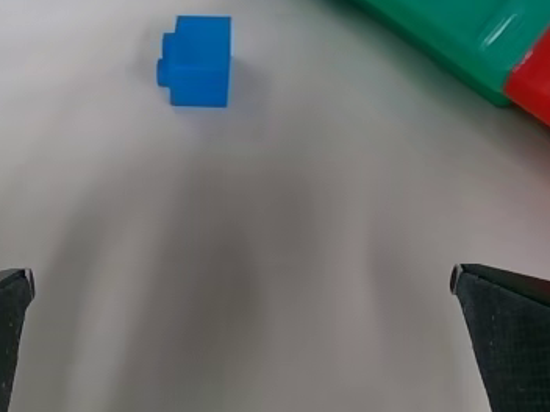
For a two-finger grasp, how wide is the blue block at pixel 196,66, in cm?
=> about 2.3 centimeters
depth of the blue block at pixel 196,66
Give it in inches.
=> about 7.8 inches
